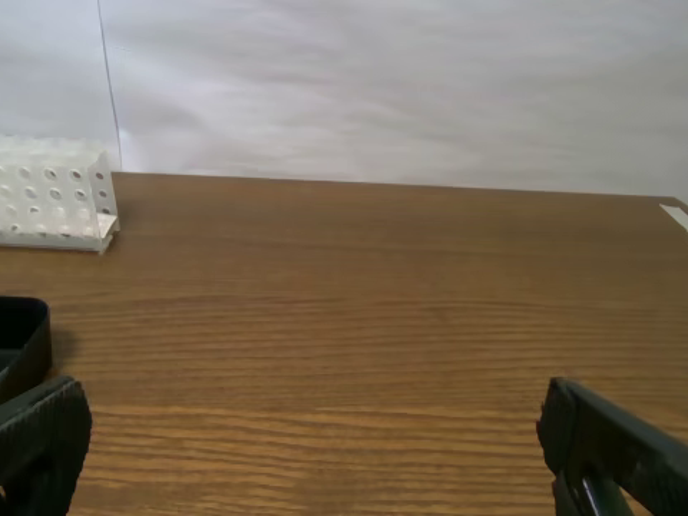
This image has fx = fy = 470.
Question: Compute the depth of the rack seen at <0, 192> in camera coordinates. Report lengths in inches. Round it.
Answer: 16 inches

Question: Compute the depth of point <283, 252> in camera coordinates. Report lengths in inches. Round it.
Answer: 18 inches

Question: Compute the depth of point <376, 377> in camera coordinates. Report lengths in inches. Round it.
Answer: 13 inches

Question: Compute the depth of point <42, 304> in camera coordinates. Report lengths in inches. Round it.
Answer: 12 inches

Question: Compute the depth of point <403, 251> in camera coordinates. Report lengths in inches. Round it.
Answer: 19 inches

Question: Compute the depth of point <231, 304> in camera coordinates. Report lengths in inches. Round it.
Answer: 15 inches

